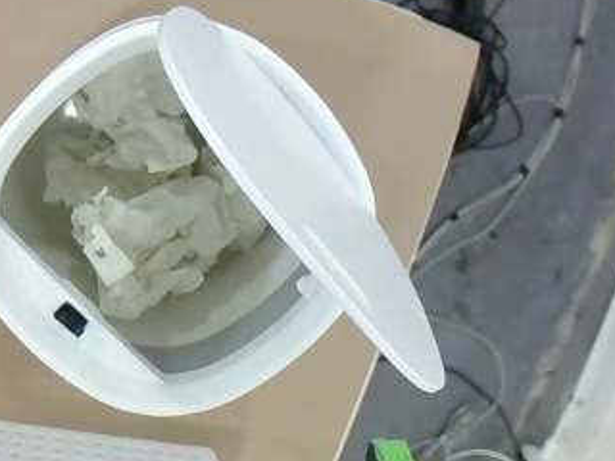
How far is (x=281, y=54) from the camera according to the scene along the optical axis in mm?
356

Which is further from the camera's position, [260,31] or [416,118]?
[416,118]

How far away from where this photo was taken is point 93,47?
212mm

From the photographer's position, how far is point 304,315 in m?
0.26

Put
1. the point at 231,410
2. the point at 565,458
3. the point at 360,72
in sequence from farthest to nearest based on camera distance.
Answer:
the point at 565,458 > the point at 231,410 > the point at 360,72

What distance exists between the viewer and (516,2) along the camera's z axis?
131.1 cm

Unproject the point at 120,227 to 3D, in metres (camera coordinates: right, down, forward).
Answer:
(-0.087, -0.002, 0.319)

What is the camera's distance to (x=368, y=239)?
6.12 inches

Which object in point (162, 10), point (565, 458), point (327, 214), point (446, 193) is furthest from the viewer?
point (565, 458)

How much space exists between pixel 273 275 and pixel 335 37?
13.5 centimetres

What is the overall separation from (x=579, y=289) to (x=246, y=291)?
4.604 ft

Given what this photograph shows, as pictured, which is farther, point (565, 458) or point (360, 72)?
point (565, 458)

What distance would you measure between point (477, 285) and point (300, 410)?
111.6 centimetres

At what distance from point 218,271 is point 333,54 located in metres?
0.13

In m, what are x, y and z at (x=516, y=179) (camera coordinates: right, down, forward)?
(0.437, -0.111, 1.425)

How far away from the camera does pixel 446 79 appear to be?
1.258 ft

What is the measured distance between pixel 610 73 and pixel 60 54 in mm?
1358

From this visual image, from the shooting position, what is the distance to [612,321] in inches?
59.15

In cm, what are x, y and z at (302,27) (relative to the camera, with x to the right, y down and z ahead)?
(-0.1, -10.5, 35.5)

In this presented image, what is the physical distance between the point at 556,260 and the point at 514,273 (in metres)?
0.11

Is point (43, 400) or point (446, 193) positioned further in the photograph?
point (446, 193)

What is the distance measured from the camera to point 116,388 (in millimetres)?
243

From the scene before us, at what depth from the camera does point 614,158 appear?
1.47 metres
